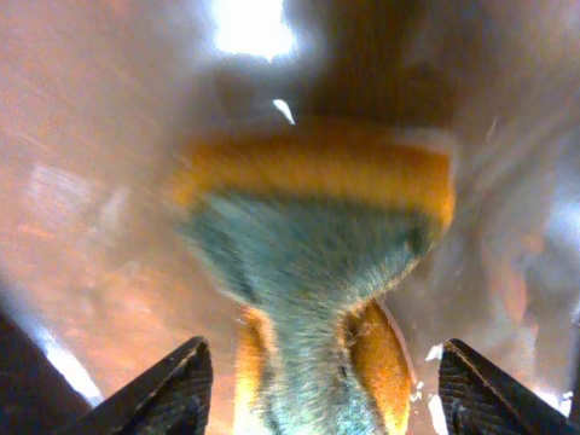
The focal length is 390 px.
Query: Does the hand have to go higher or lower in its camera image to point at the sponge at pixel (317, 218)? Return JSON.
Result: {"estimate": "up"}
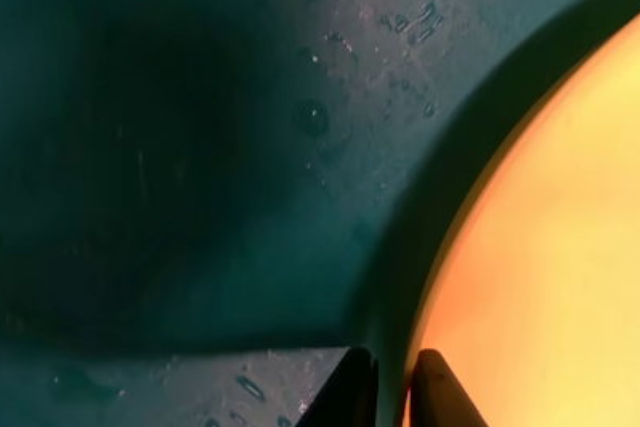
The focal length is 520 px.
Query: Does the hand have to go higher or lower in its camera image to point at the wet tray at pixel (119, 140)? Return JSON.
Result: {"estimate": "up"}
